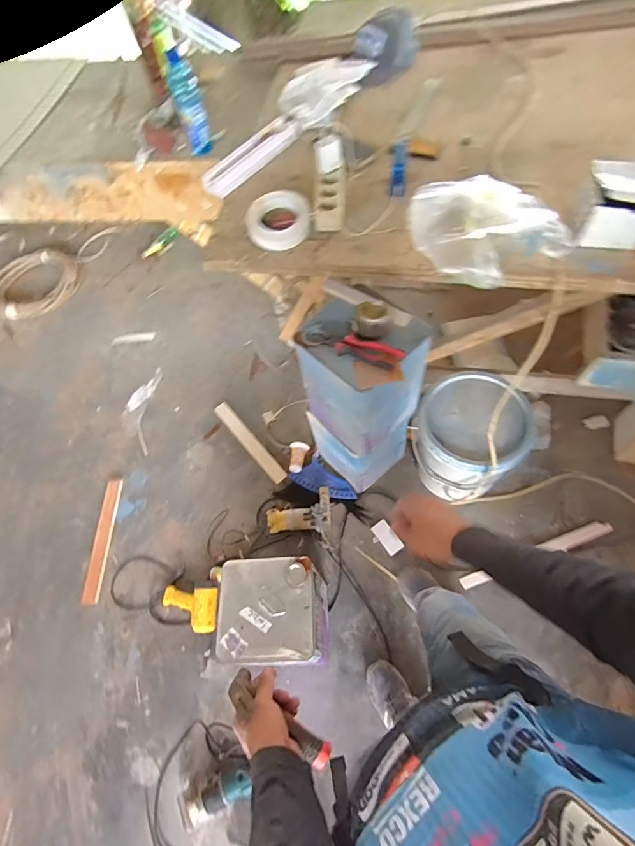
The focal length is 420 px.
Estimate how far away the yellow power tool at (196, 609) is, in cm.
134.2
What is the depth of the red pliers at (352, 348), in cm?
92.6
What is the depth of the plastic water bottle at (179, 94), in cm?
103.2
